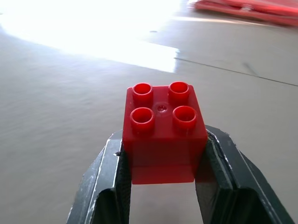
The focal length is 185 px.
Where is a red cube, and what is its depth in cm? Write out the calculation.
Pixel: (162, 135)
Opposite edges: (123, 134), (206, 131)
Apparent size = √((206 − 123)² + (134 − 131)²) = 83 px
Physical size ≈ 3.2 cm
Distance = focal length × physical size ÷ apparent size = 185 × 3.2 ÷ 83 = 7.1 cm
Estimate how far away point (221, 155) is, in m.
0.07
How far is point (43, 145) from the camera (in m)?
0.13
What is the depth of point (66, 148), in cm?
12.6
